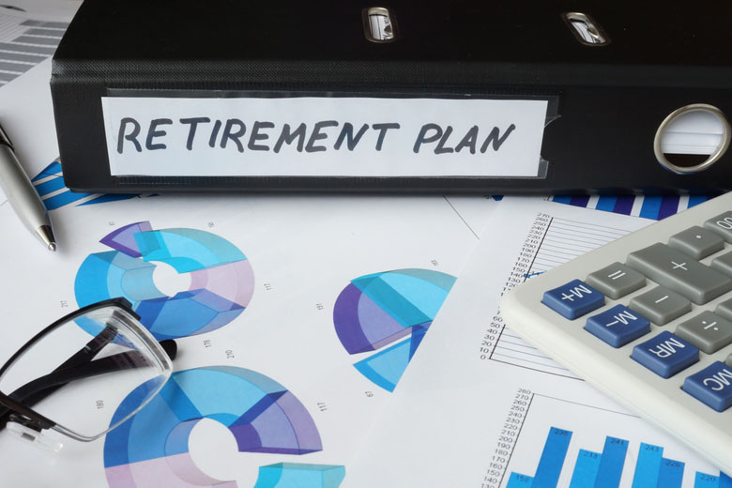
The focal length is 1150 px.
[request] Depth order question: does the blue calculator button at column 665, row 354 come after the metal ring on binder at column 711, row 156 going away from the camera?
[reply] No
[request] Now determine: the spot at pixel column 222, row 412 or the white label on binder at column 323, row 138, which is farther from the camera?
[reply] white label on binder at column 323, row 138
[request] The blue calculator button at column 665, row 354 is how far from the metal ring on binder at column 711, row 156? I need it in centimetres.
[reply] 10.8
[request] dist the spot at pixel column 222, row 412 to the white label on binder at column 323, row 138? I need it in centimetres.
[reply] 10.9
